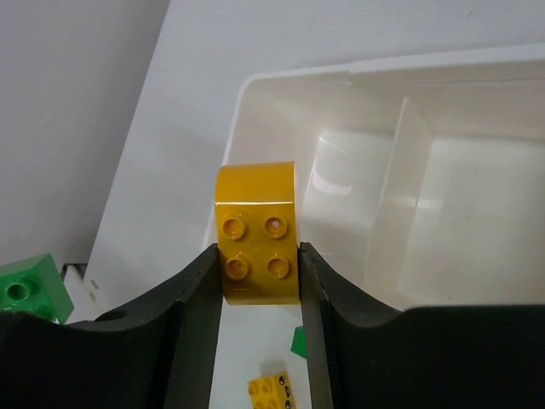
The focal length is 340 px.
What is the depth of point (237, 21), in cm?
40.4
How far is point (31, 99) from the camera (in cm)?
50.0
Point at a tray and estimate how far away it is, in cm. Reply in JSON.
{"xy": [358, 77], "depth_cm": 18.5}
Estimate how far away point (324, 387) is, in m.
0.074
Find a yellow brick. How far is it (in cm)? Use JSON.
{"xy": [256, 234], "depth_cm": 13.1}
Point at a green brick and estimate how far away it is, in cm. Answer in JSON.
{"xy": [30, 290], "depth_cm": 14.6}
